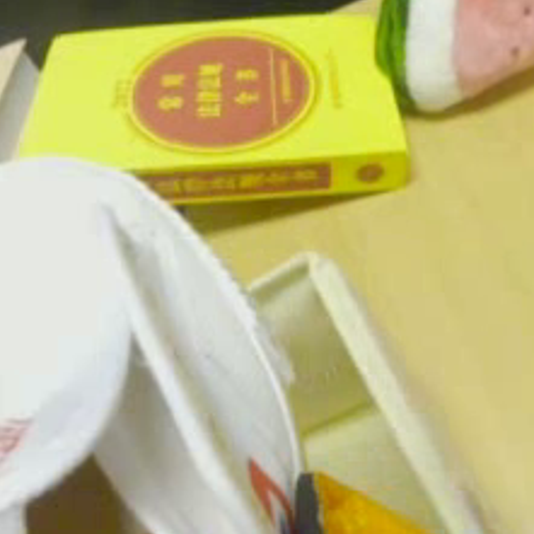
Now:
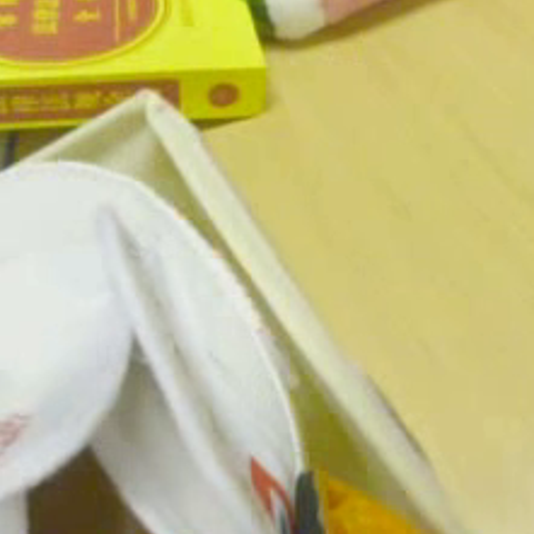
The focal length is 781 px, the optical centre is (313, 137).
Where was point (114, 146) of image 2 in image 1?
[279, 287]
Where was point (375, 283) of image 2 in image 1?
[492, 351]
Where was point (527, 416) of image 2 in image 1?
out of view
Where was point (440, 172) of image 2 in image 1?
out of view
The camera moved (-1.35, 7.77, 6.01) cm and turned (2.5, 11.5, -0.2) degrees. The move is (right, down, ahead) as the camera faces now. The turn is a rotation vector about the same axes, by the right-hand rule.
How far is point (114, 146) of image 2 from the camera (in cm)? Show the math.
Same point in image 1: (279, 287)
Lens distortion: too large to triangulate
Depth ≈ 23.0 cm
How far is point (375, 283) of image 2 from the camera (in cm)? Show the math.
Same point in image 1: (492, 351)
Lens distortion: too large to triangulate
Depth ≈ 36.3 cm
